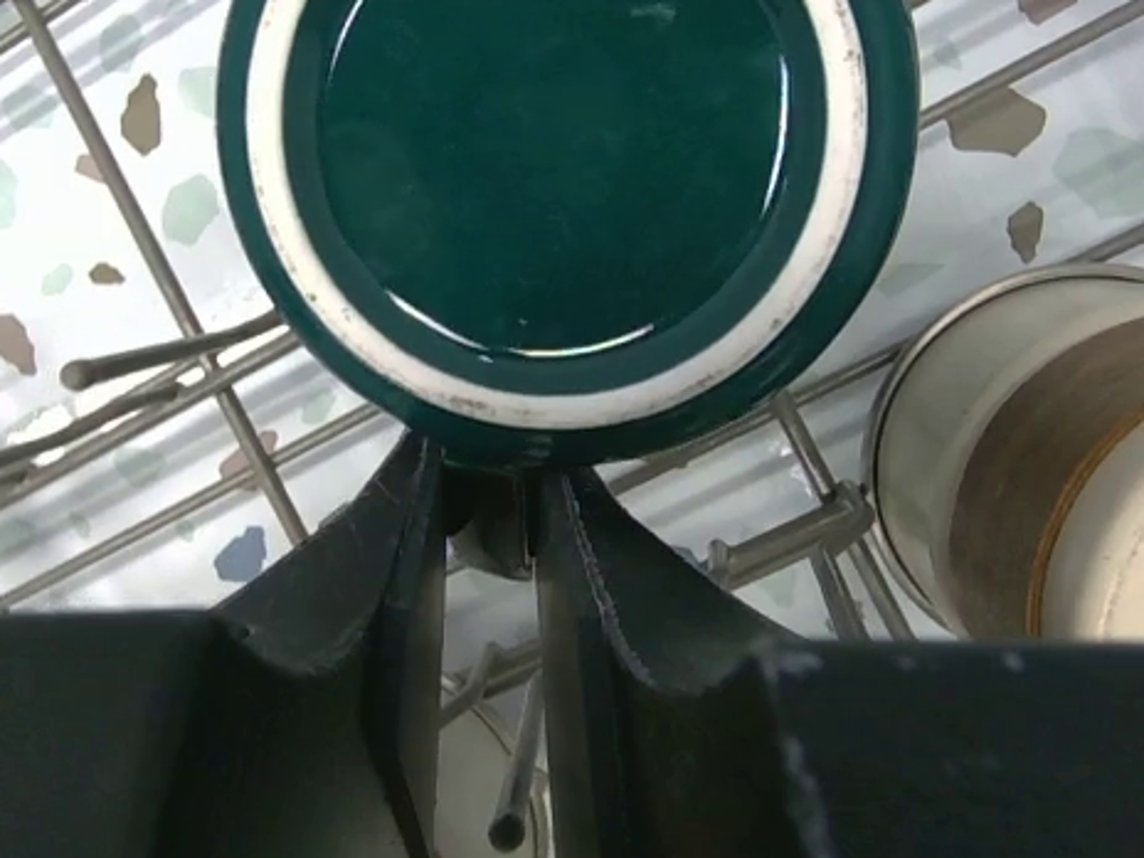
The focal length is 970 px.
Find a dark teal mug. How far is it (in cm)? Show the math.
Position in the image: (568, 57)
Opposite edges: (218, 107), (915, 107)
Size in pixels = 915 − 218 = 697 px
Real size ≈ 8.0 cm
Depth = focal length × real size ÷ size in pixels = 970 × 8.0 ÷ 697 = 11.1 cm
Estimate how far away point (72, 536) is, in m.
0.272
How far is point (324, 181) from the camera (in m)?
0.116
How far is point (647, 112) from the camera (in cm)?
11.2
